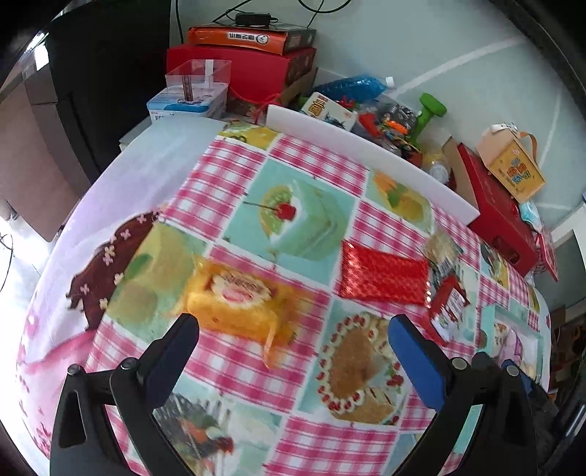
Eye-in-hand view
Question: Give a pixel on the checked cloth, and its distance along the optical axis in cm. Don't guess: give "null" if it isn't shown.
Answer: column 234, row 363, 17.1 cm

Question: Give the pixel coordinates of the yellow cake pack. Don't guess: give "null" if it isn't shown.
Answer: column 234, row 304

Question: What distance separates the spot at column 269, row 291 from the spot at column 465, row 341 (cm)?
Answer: 28.5 cm.

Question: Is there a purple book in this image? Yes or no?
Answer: No.

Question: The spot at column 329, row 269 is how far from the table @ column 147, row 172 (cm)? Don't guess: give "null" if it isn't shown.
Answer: 24.8 cm.

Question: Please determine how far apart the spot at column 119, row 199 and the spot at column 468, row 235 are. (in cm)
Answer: 51.5 cm.

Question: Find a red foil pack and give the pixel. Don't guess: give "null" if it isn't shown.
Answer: column 383, row 276

